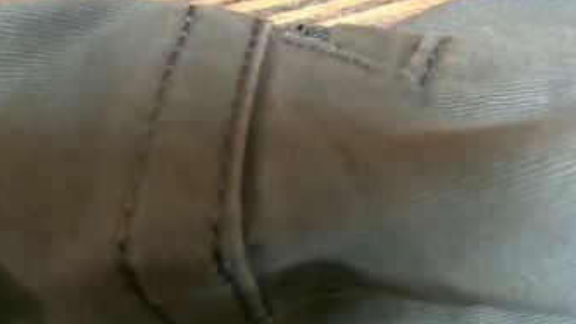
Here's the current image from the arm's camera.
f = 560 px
Operator: How much distance separates the camera from the spot at (61, 162)?
Robot: It's 0.100 meters away.
Operator: How much distance separates the camera from the spot at (407, 223)?
Robot: It's 0.097 meters away.
Operator: How much distance separates the camera from the spot at (459, 238)?
Robot: It's 0.097 meters away.
Operator: How much distance separates the camera from the spot at (285, 74)?
Robot: It's 0.105 meters away.
